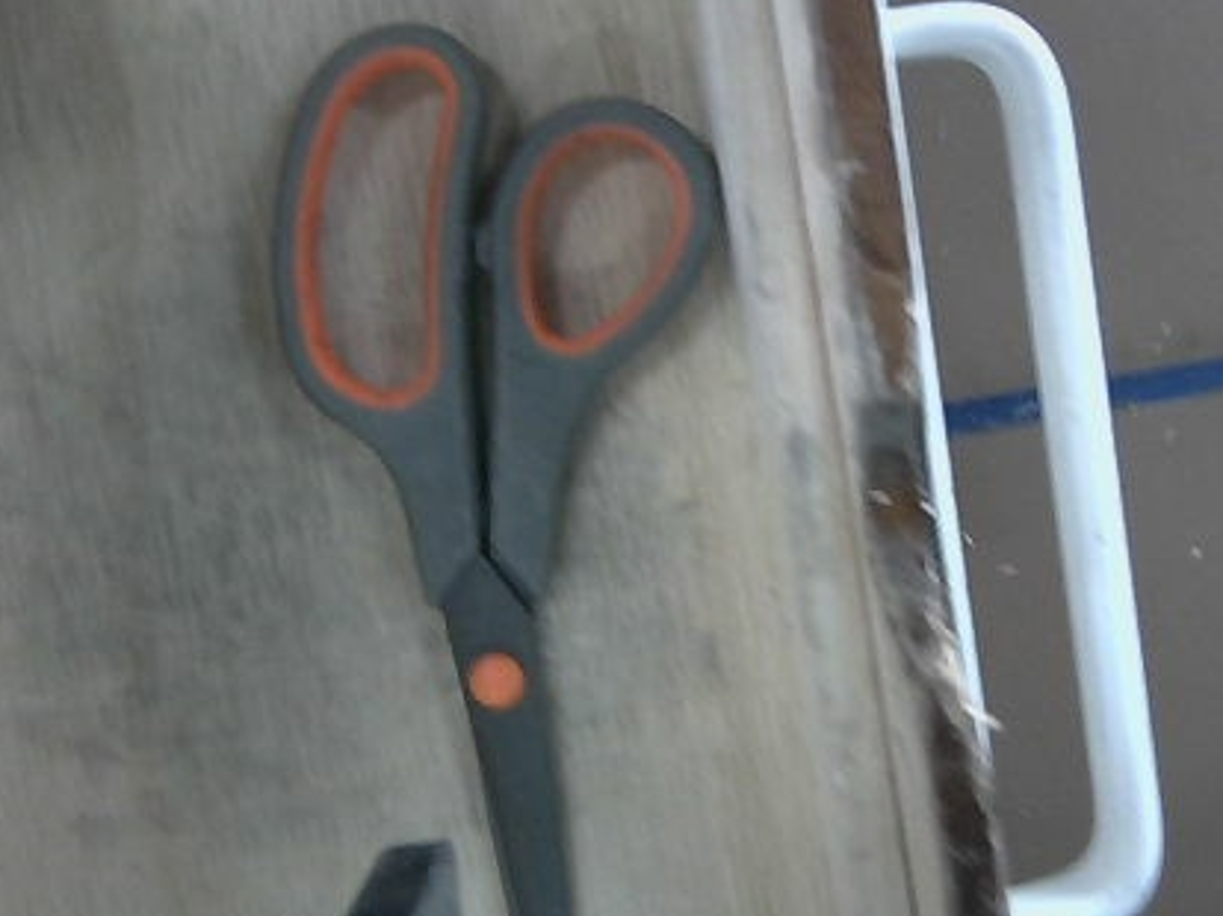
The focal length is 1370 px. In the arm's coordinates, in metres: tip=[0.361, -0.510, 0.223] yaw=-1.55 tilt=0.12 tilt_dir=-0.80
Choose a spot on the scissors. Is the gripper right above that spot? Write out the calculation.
Scissors: at (474, 435)
Spot straight below the gripper: (803, 711)
Gap right in the picture ≈ -0.057 m
Gap up in the picture ≈ 0.046 m
Picture right, in the arm's axes = (cos(yaw), sin(yaw)) = (cos(-1.55), sin(-1.55)) = (0.021, -1.000)
Picture up, in the arm's axes = (-sin(yaw), cos(yaw)) = (1.000, 0.021)
Move = gap right × picture right + gap up × picture up = -0.057 × (0.021, -1.000) + 0.046 × (1.000, 0.021) = (0.045, 0.058) m
Target = tip + move = (0.361, -0.510) + (0.045, 0.058) = (0.406, -0.452) m
Distance to move = √(0.045² + 0.058²) = 0.073 m
Lined up (within 0.02 m)? 0.073 ≥ 0.02, so no
